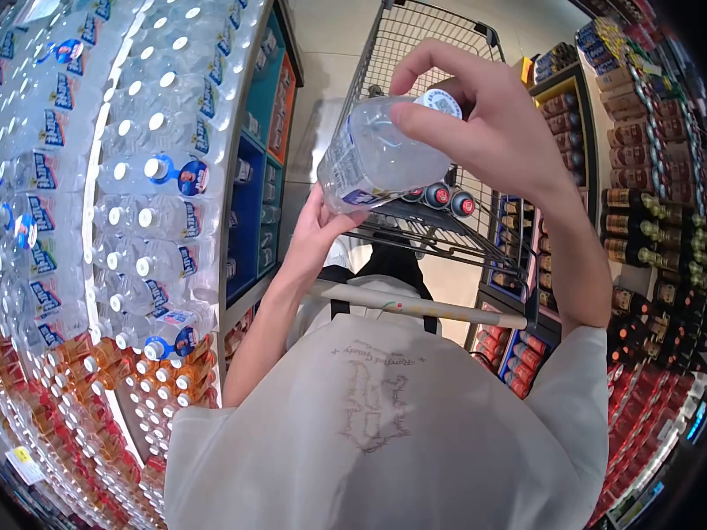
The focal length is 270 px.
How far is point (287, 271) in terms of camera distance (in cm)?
33.1

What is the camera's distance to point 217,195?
52.8 centimetres

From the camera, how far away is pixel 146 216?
32.8 cm

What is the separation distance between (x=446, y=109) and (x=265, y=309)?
0.310 m

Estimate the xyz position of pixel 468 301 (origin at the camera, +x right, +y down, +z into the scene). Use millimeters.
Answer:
(655, 204, 1432)

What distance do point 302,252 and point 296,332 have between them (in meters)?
0.189

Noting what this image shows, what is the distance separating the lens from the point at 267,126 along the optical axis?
33.70 inches

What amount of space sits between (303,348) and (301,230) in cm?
15.5

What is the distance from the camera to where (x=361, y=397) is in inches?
9.76

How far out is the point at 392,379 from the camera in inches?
10.95

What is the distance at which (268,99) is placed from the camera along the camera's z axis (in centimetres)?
81.1

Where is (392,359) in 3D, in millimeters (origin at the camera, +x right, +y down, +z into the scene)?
(48, 113, 312)

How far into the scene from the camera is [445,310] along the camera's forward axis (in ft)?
1.435

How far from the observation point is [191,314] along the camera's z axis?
494 millimetres

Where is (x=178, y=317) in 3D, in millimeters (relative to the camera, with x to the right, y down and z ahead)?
(-348, 107, 455)

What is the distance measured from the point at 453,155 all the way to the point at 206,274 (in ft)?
1.963
